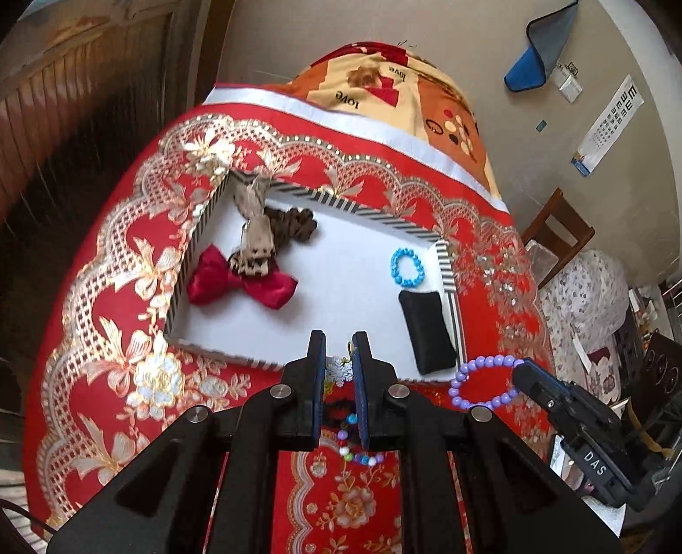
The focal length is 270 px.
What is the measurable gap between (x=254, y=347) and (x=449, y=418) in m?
0.217

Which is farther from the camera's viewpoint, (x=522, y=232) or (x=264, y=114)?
(x=522, y=232)

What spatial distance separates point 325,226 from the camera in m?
0.365

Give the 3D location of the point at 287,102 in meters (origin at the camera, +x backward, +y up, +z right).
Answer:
(-0.403, 0.310, -0.094)

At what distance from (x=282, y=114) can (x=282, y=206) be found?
0.623 feet

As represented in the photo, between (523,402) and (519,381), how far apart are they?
311 mm

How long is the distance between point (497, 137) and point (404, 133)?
1.652 ft

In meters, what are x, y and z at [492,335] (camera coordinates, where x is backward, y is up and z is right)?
(-0.399, -0.098, 0.255)

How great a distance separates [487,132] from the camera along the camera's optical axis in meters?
0.704

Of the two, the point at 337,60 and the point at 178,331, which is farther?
the point at 337,60

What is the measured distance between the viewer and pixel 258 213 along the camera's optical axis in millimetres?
291

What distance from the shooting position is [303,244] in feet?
1.105

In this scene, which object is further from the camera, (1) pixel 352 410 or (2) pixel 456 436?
(1) pixel 352 410

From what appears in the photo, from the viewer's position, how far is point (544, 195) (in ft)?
2.835

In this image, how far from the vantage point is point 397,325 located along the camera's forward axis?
1.082ft

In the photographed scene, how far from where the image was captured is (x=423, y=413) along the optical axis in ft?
0.233

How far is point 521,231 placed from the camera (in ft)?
3.375
